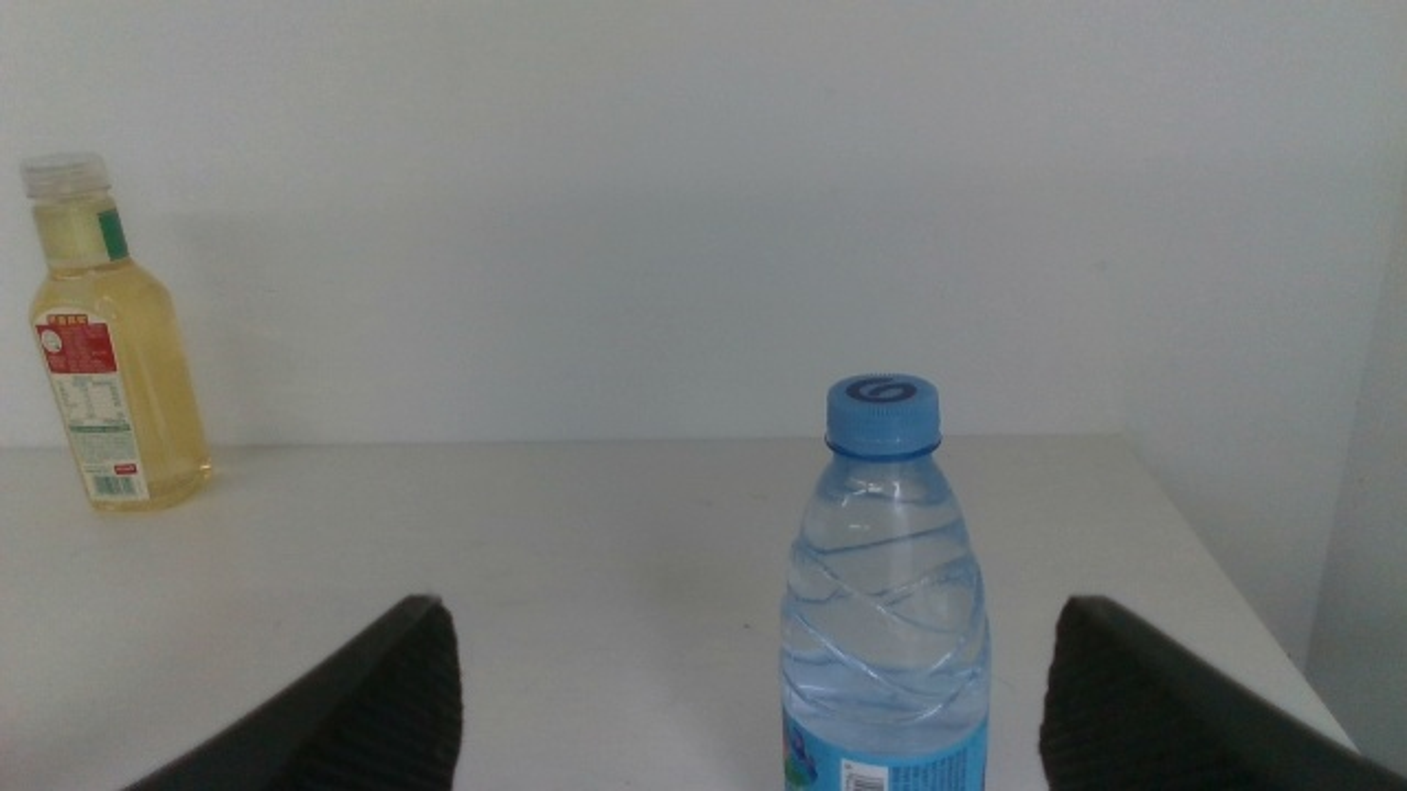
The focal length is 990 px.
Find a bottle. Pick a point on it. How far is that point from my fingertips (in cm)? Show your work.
Where the fingertips would meet: pixel (757, 661), depth ~ 11.9 cm
Bottle: pixel (887, 644), depth ~ 27.8 cm
Forward = object depth - fingertip depth = 27.8 - 11.9 = 15.9 cm
Right of the fingertips ~ 4.5 cm
Down from the fingertips ~ 3.8 cm
Total distance = sqrt(forward**2 + right**2 + down**2) = sqrt(15.9**2 + 4.5**2 + 3.8**2) = 17.0 cm
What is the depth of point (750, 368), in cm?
65.2
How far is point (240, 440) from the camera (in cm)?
69.9
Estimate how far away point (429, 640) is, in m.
0.105
